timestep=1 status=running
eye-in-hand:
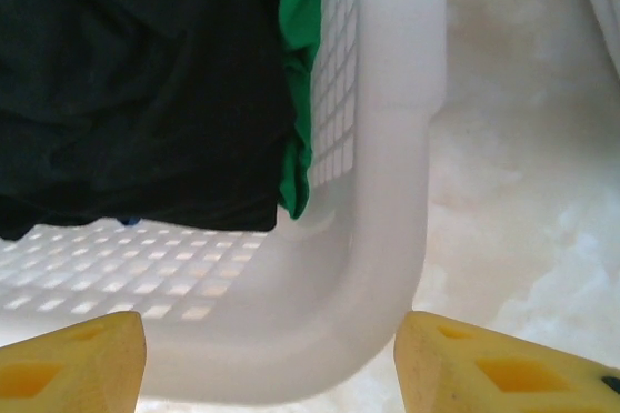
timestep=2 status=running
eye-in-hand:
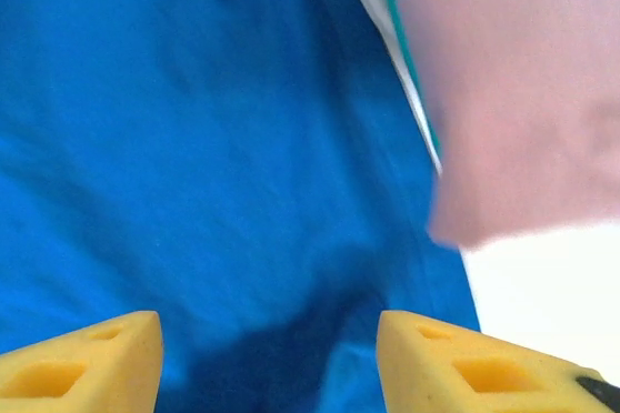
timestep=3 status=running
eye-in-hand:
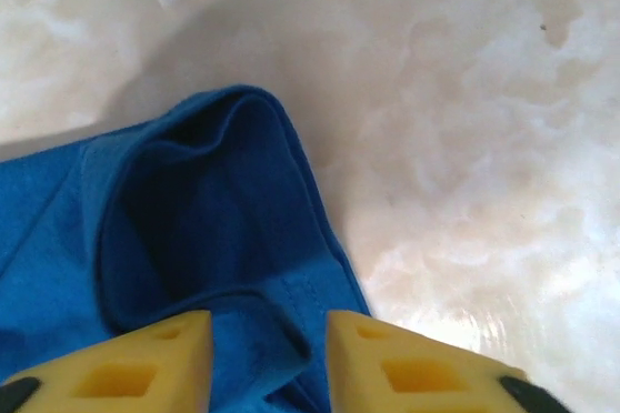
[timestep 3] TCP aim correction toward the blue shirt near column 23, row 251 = Left by 7 centimeters, up by 0 centimeters
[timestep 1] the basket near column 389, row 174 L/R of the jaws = Right
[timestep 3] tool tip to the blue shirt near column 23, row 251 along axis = 3 centimeters
